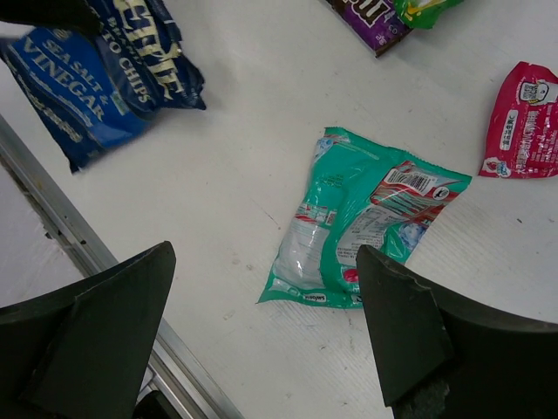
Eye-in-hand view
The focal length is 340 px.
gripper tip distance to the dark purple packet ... 25.7 cm
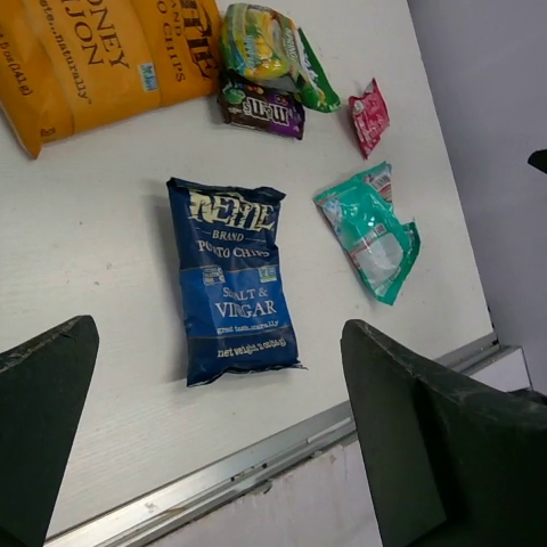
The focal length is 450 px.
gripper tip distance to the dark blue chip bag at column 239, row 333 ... 27.9 cm
